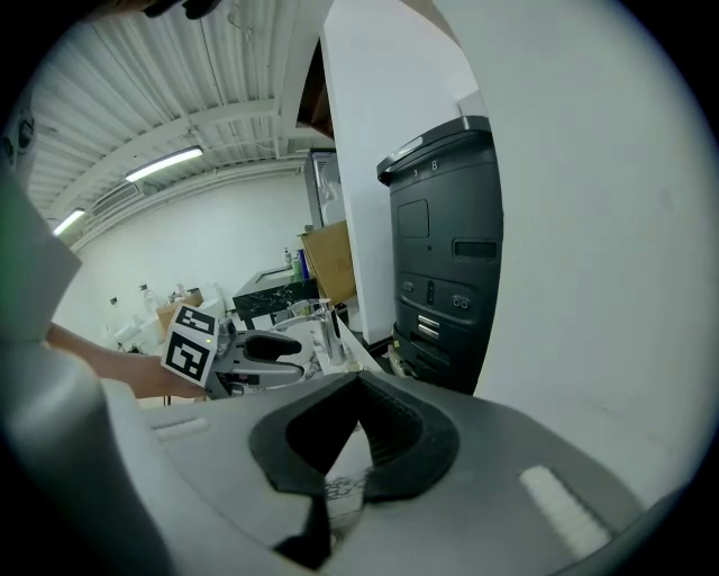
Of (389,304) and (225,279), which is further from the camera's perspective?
(225,279)

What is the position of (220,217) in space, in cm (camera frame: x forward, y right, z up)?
(243.5, -252.1, 126.9)

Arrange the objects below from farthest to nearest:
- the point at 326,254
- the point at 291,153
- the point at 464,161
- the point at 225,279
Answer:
1. the point at 225,279
2. the point at 291,153
3. the point at 326,254
4. the point at 464,161

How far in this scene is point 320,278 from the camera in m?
0.94

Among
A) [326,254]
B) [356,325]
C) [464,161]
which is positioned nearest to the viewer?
[464,161]

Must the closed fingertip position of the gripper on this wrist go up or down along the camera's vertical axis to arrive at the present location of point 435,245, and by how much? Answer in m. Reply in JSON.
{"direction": "up", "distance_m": 0.183}

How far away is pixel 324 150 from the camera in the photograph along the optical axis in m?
1.33

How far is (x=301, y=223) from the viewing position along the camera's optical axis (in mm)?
3064

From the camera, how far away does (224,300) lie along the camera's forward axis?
276.5 centimetres

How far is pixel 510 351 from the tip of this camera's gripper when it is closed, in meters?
0.11

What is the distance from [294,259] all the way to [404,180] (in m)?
1.00

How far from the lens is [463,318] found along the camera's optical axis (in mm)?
463

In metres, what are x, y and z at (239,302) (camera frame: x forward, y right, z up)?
(0.799, -0.645, -0.078)

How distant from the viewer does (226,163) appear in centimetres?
208.2

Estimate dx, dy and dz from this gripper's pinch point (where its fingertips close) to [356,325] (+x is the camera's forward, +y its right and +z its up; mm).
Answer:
(1228, -16, -253)

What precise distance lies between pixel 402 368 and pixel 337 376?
2.766 feet

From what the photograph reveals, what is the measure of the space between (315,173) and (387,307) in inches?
53.85

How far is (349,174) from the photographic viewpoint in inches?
28.64

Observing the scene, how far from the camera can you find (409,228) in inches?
22.59

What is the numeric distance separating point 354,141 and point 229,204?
302.9 cm

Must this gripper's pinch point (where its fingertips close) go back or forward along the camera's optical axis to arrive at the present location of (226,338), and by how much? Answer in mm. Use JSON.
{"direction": "forward", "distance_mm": 95}

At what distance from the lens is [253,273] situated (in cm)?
290.8

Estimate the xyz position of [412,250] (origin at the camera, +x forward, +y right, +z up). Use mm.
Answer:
(591, 194, 135)

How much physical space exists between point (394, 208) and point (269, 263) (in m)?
3.02

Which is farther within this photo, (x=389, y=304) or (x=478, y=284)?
(x=389, y=304)

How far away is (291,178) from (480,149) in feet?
11.34
